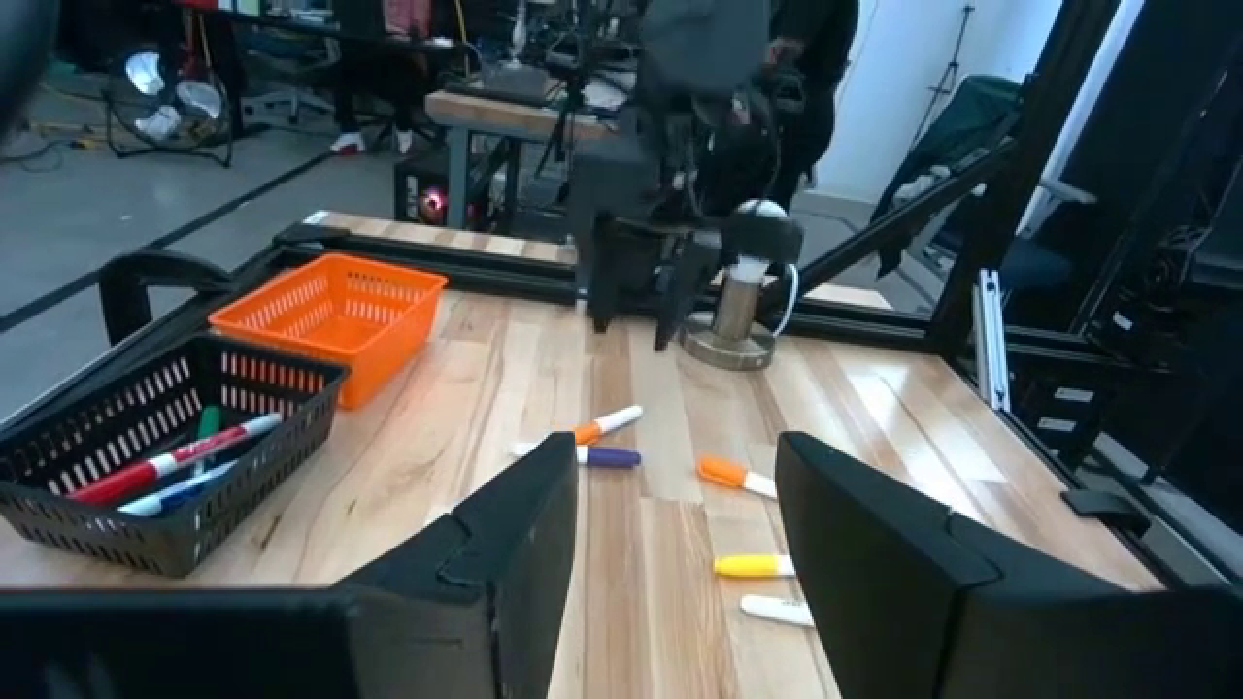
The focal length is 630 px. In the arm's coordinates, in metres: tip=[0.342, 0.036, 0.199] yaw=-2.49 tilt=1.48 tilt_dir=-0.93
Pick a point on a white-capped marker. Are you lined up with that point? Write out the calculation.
White-capped marker: at (770, 608)
Where the gripper would land if lowered vertically: below the picture
Error right in the picture: about 0.092 m
Error up in the picture: about 0.168 m
Picture right, in the arm's axes = (cos(yaw), sin(yaw)) = (cos(-2.49), sin(-2.49)) = (-0.795, -0.606)
Picture up, in the arm's axes = (-sin(yaw), cos(yaw)) = (0.606, -0.795)
Move = error right * picture right + error up * picture up = 0.092 * (-0.795, -0.606) + 0.168 * (0.606, -0.795) = (0.029, -0.189) m
Target = tip + move = (0.342, 0.036) + (0.029, -0.189) = (0.371, -0.153) m
Distance to move = sqrt(0.029^2 + (-0.189)^2) = 0.191 m
Lined up (within 0.02 m)? 0.191 >= 0.02, so no
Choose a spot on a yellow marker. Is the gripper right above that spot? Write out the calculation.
Yellow marker: at (758, 564)
Where the gripper would land if lowered vertically: below the picture
Error right in the picture: about 0.090 m
Error up in the picture: about 0.197 m
Picture right, in the arm's axes = (cos(yaw), sin(yaw)) = (cos(-2.49), sin(-2.49)) = (-0.795, -0.606)
Picture up, in the arm's axes = (-sin(yaw), cos(yaw)) = (0.606, -0.795)
Move = error right * picture right + error up * picture up = 0.090 * (-0.795, -0.606) + 0.197 * (0.606, -0.795) = (0.048, -0.211) m
Target = tip + move = (0.342, 0.036) + (0.048, -0.211) = (0.390, -0.175) m
Distance to move = sqrt(0.048^2 + (-0.211)^2) = 0.216 m
Lined up (within 0.02 m)? 0.216 >= 0.02, so no
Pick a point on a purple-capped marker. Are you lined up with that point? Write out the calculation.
Purple-capped marker: at (606, 457)
Where the gripper would land if lowered vertically: below the picture
Error right in the picture: about -0.005 m
Error up in the picture: about 0.278 m
Picture right, in the arm's axes = (cos(yaw), sin(yaw)) = (cos(-2.49), sin(-2.49)) = (-0.795, -0.606)
Picture up, in the arm's axes = (-sin(yaw), cos(yaw)) = (0.606, -0.795)
Move = error right * picture right + error up * picture up = -0.005 * (-0.795, -0.606) + 0.278 * (0.606, -0.795) = (0.172, -0.218) m
Target = tip + move = (0.342, 0.036) + (0.172, -0.218) = (0.514, -0.182) m
Distance to move = sqrt(0.172^2 + (-0.218)^2) = 0.278 m
Lined up (within 0.02 m)? 0.278 >= 0.02, so no
